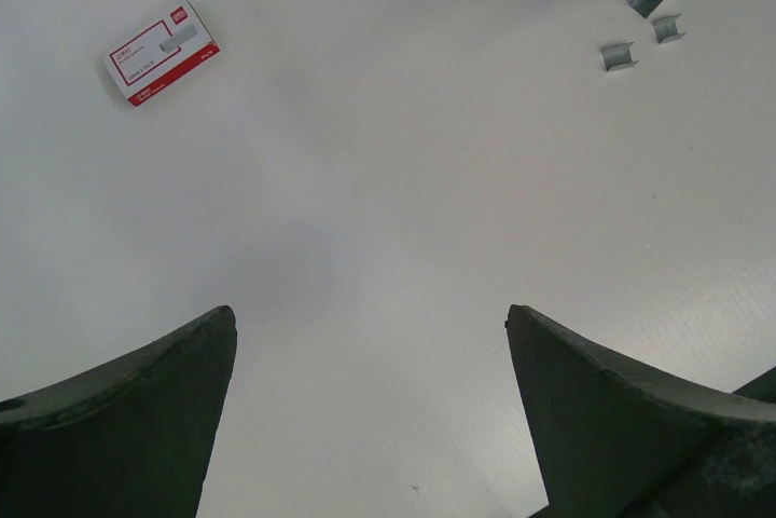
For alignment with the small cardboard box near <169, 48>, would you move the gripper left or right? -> Left
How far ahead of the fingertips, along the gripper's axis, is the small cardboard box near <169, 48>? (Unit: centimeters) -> 21.7 centimeters
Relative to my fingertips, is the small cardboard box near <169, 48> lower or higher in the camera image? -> Higher
